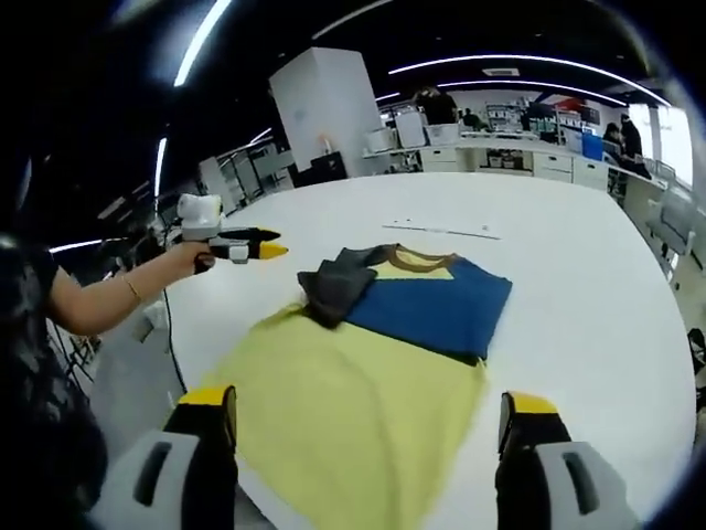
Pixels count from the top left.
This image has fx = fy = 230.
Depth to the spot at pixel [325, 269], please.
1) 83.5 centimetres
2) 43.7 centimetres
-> 2
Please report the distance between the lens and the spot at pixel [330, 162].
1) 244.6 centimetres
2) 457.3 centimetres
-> 1
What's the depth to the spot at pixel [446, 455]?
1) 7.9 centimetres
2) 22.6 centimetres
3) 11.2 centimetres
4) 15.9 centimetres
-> 4
